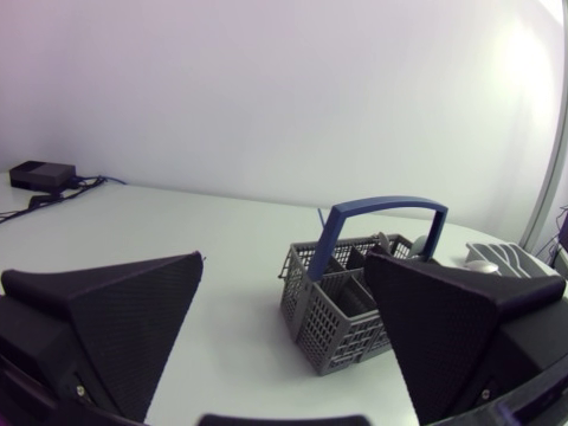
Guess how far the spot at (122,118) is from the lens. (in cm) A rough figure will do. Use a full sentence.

Looking through the camera, the spot at (122,118) is about 65 cm away.

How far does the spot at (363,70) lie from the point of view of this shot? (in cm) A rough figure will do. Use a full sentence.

The estimated depth of the spot at (363,70) from the camera is 67 cm.

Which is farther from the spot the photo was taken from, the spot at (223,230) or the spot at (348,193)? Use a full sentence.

For the spot at (223,230) versus the spot at (348,193), the deeper object is the spot at (348,193).

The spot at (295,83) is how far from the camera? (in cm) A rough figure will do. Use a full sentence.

In this image, the depth of the spot at (295,83) is roughly 67 cm.

